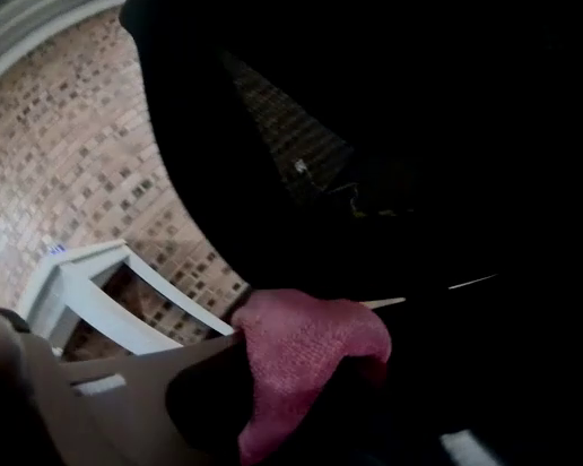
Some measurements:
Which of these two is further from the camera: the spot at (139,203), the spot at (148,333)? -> Looking at the spot at (139,203) and the spot at (148,333), the one further back is the spot at (139,203).
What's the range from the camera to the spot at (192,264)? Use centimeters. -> Seen from the camera, the spot at (192,264) lies at a depth of 76.9 centimetres.
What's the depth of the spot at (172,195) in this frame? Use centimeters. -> Seen from the camera, the spot at (172,195) lies at a depth of 70.1 centimetres.
